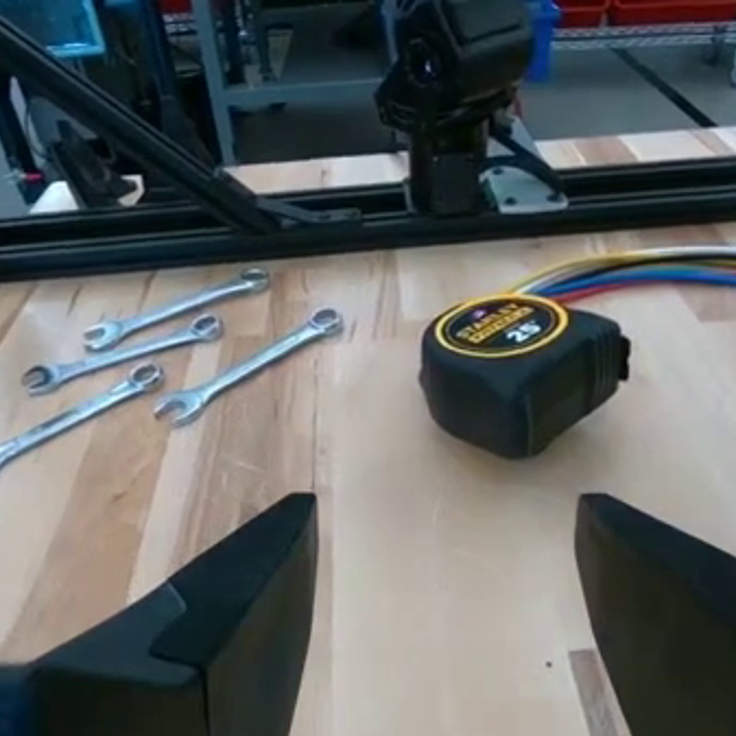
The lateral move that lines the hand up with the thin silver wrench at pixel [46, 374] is 21 cm left.
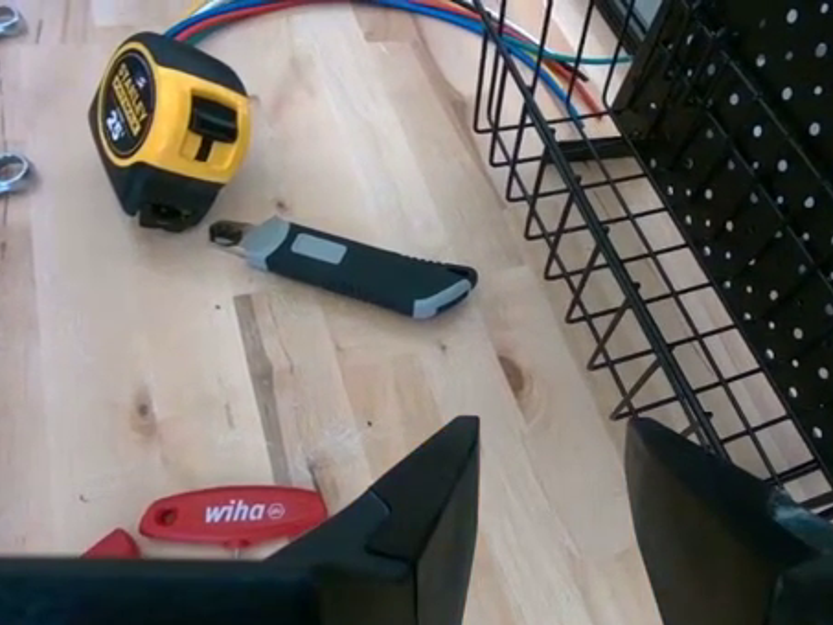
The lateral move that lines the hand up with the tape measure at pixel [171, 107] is 17 cm left.
